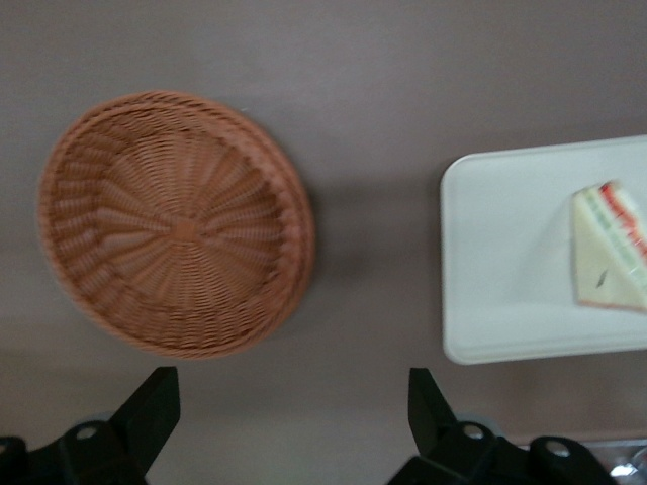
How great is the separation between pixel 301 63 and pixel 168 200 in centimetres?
21.0

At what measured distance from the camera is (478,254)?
469 millimetres

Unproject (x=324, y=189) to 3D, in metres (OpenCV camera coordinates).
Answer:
(-0.003, -0.067, 0.448)

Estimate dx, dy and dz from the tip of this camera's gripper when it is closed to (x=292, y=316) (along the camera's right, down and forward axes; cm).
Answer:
(-3.1, 3.5, 33.5)

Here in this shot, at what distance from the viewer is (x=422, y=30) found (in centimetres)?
39.8

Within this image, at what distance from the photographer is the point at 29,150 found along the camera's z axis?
1.444ft

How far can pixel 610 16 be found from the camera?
39.2 cm

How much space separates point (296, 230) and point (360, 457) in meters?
0.37

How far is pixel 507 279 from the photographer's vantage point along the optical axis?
47.9 centimetres

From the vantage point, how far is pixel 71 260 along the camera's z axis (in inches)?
17.13

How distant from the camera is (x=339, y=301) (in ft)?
1.61

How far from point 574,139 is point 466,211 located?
13.7cm

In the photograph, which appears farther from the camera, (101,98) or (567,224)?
(567,224)

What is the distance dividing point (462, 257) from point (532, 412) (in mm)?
259

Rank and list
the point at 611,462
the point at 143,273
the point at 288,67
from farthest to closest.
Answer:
the point at 611,462 → the point at 143,273 → the point at 288,67

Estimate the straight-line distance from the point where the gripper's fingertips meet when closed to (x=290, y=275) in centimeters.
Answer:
27.0

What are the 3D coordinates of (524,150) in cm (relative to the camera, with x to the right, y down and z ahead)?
(21.9, -10.8, 43.1)

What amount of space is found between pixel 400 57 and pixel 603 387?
501 mm

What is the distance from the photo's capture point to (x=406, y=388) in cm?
53.0

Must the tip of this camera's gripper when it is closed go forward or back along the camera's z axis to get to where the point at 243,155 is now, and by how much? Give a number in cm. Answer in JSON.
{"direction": "forward", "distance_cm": 25.8}

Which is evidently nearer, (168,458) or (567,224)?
(567,224)

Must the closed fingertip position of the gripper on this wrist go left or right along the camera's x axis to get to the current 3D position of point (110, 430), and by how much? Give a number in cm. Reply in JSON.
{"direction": "left", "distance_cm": 4.8}

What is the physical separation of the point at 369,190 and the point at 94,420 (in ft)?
1.23

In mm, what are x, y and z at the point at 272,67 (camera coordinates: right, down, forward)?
(-56, -190, 410)

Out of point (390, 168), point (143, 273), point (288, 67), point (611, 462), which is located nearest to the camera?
point (288, 67)

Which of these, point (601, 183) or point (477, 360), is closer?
point (601, 183)

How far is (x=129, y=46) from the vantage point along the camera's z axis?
406mm
